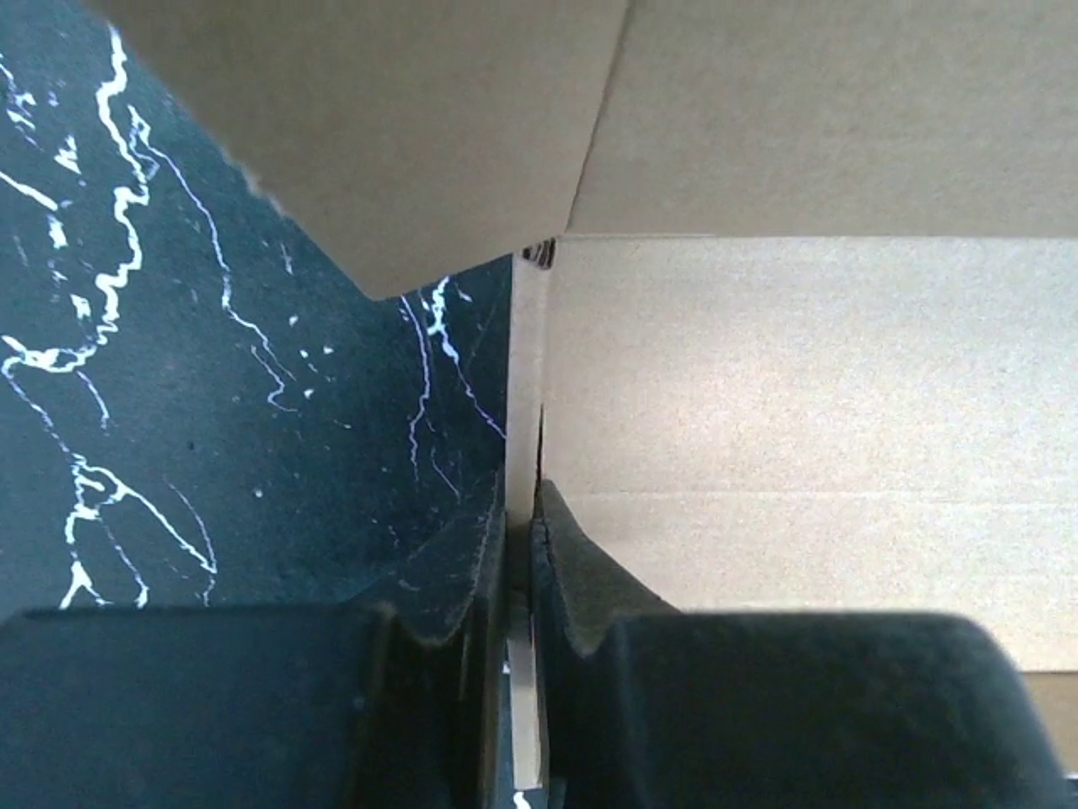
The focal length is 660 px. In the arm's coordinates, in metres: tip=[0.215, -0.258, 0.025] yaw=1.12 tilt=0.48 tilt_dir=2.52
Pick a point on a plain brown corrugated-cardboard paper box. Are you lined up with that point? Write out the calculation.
Plain brown corrugated-cardboard paper box: pixel (802, 413)
Going straight down, the gripper lands at: (517, 480)
Error right in the picture ≈ 0.065 m
Error up in the picture ≈ 0.017 m
Picture right, in the arm's axes = (cos(yaw), sin(yaw)) = (cos(1.12), sin(1.12)) = (0.436, 0.900)
Picture up, in the arm's axes = (-sin(yaw), cos(yaw)) = (-0.900, 0.436)
Move = error right × picture right + error up × picture up = 0.065 × (0.436, 0.900) + 0.017 × (-0.900, 0.436) = (0.013, 0.066) m
Target = tip + move = (0.215, -0.258) + (0.013, 0.066) = (0.228, -0.192) m
Length of the move = √(0.013² + 0.066²) = 0.067 m
Lined up (within 0.02 m)? 0.067 ≥ 0.02, so no
